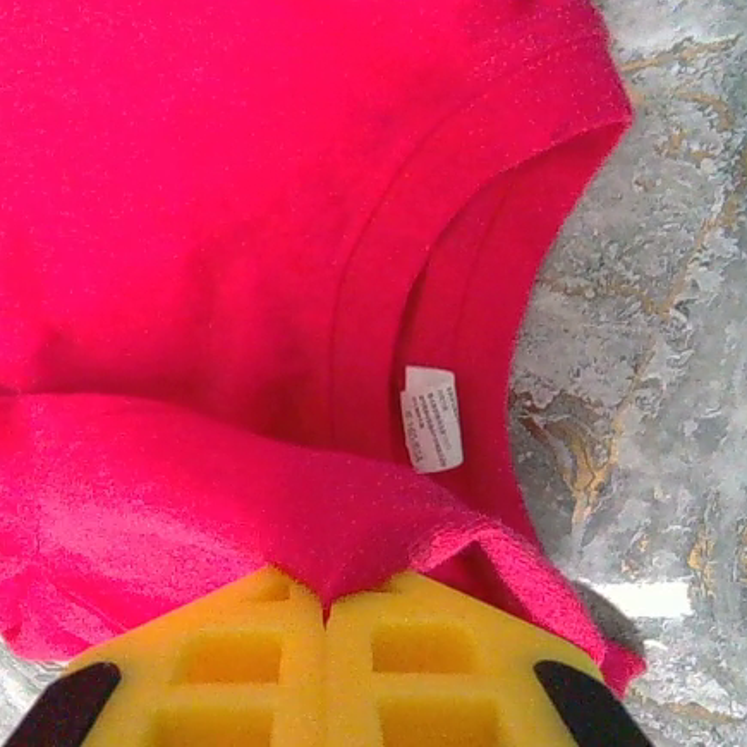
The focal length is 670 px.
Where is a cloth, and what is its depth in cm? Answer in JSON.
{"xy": [134, 201], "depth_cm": 21.0}
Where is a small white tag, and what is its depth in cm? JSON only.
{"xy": [428, 399], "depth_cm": 19.0}
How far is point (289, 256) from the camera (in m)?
0.20
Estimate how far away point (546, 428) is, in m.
0.19
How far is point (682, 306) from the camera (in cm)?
17.1
